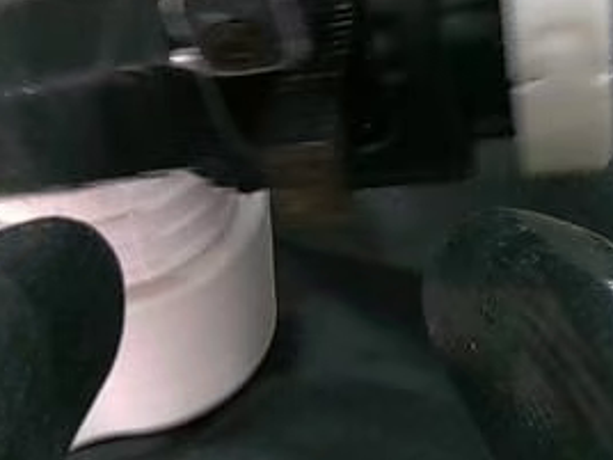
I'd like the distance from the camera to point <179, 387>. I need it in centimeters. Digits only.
17.9

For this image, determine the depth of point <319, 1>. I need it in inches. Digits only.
3.8

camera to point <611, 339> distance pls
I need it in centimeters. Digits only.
7.1

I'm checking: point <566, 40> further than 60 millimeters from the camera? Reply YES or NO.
YES

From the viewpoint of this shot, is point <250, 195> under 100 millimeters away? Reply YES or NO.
NO

